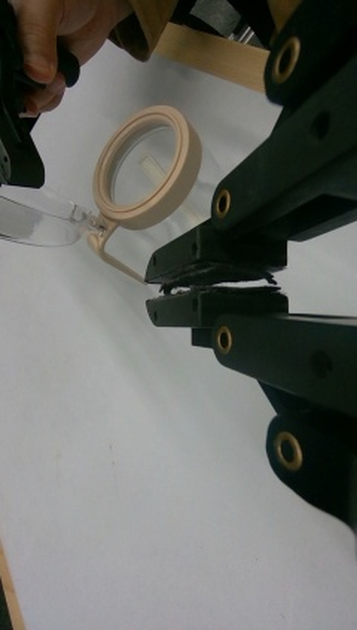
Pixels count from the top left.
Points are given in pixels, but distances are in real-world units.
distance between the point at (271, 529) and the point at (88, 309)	25.2 centimetres.
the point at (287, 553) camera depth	19.4 centimetres.
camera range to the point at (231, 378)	23.9 centimetres.
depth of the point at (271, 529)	20.2 centimetres.
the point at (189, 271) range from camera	9.2 centimetres.
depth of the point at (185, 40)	35.8 centimetres.
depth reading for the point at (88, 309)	34.3 centimetres.
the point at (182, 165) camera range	18.8 centimetres.
